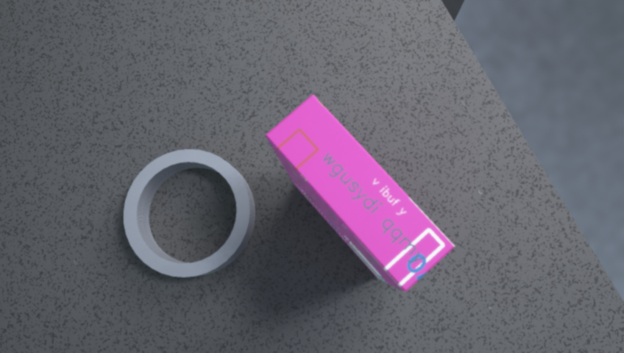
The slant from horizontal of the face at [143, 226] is 90°.
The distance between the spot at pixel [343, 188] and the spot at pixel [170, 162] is 8 inches.
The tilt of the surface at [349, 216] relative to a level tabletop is 0°.
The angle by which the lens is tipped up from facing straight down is 10°.
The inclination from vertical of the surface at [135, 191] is 90°.
